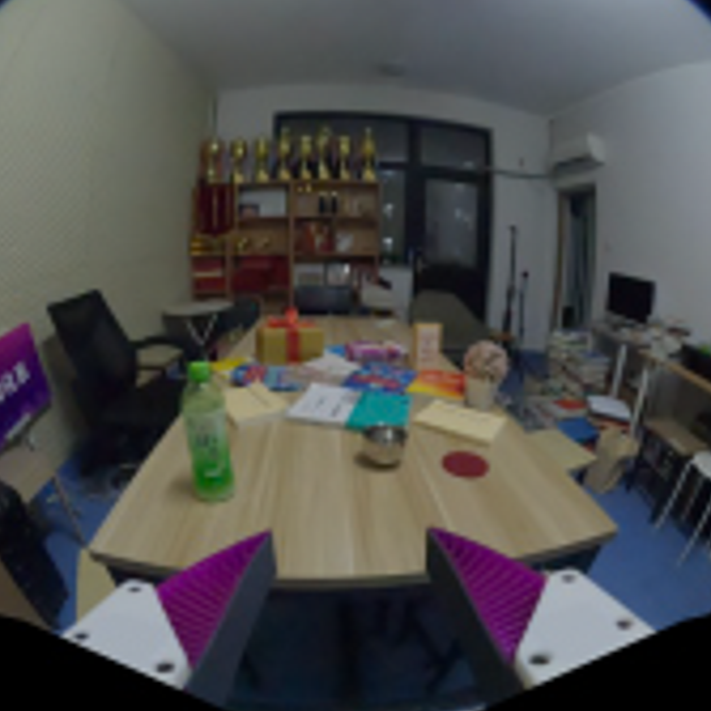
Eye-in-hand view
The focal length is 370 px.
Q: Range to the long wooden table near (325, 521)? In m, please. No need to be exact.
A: about 0.5 meters
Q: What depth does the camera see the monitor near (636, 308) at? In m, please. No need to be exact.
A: about 2.3 meters
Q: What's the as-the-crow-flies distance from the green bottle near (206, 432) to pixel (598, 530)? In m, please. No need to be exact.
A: about 0.6 meters
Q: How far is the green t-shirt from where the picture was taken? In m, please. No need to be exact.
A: There isn't a green t-shirt in this view.
